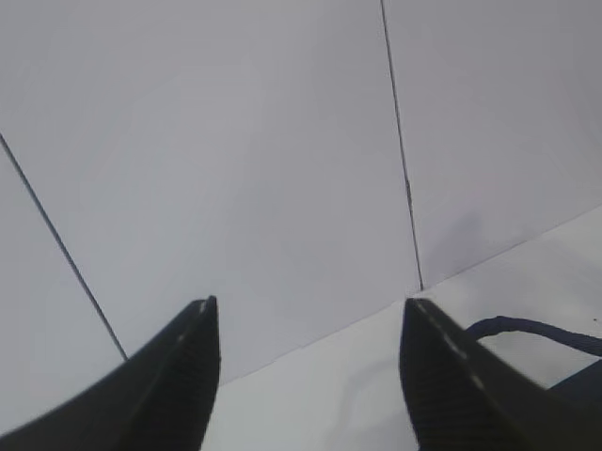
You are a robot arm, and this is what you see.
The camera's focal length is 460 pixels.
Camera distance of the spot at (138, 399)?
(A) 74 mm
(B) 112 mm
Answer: A
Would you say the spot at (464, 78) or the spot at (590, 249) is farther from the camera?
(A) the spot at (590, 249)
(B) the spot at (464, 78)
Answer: A
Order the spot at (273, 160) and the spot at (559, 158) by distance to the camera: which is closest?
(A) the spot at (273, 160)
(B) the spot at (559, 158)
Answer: A
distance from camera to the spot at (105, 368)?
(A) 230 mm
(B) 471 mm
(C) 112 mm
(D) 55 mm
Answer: B
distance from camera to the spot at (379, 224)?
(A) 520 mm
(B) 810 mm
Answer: A
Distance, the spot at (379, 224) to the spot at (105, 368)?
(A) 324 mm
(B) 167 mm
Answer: A
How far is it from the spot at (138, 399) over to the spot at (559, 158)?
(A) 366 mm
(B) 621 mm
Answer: B
